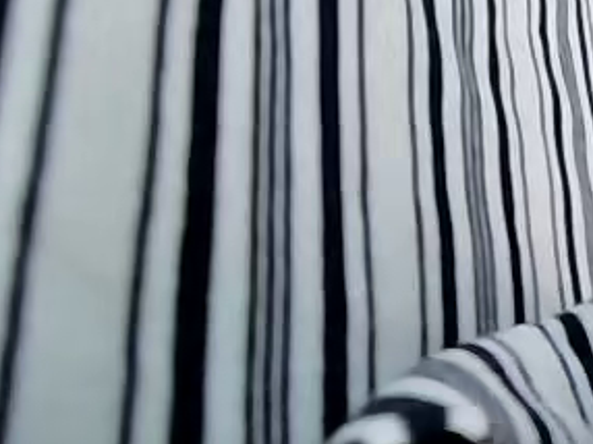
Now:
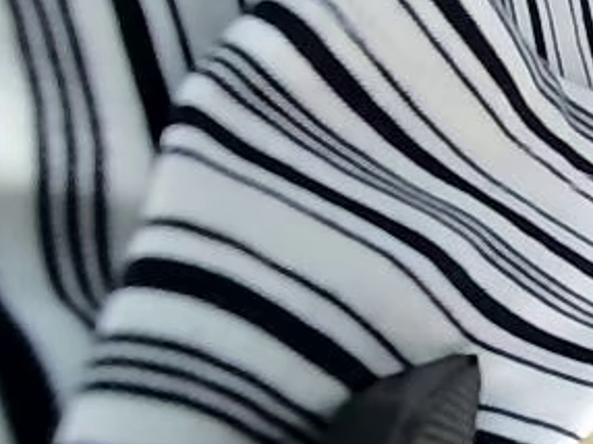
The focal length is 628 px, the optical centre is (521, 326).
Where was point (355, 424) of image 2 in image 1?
on the gripper
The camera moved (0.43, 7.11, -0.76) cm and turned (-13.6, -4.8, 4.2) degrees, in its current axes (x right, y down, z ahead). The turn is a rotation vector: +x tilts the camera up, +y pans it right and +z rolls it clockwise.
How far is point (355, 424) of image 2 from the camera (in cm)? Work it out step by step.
Same point in image 1: it moves with the camera, so can't triangulate
Estimated depth ≈ 7.8 cm
